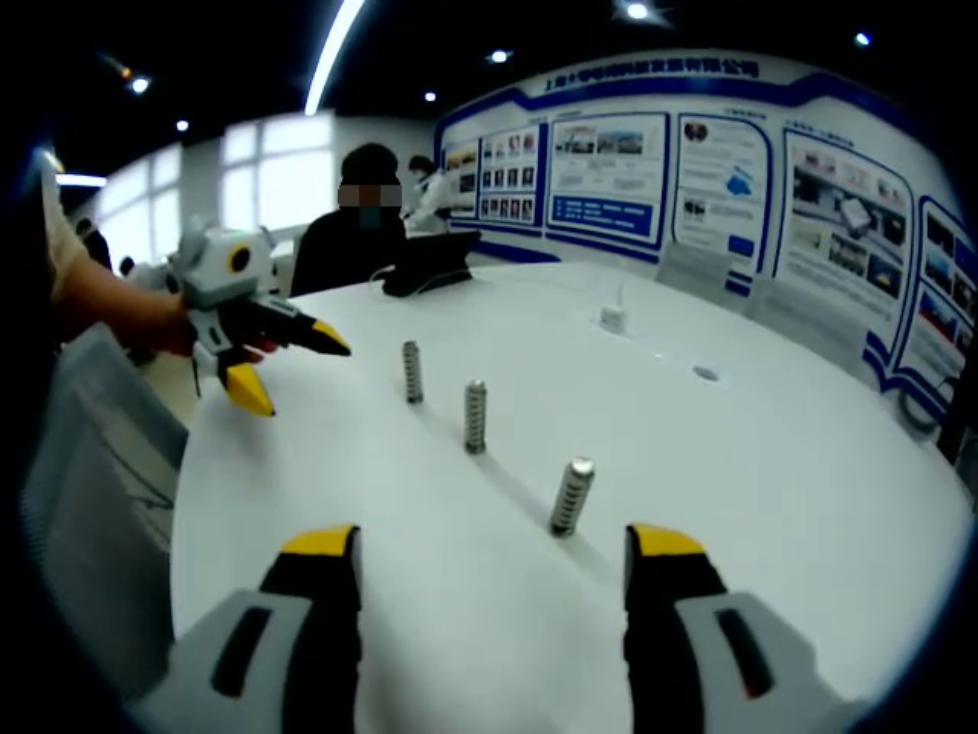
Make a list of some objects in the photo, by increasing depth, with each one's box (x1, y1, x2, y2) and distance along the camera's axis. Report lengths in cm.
- metal spring: [550, 457, 594, 535], 15.1 cm
- metal spring: [465, 379, 487, 454], 21.8 cm
- metal spring: [403, 341, 423, 404], 28.1 cm
- white power adapter: [599, 304, 627, 335], 46.4 cm
- gray chair: [656, 242, 732, 307], 151.1 cm

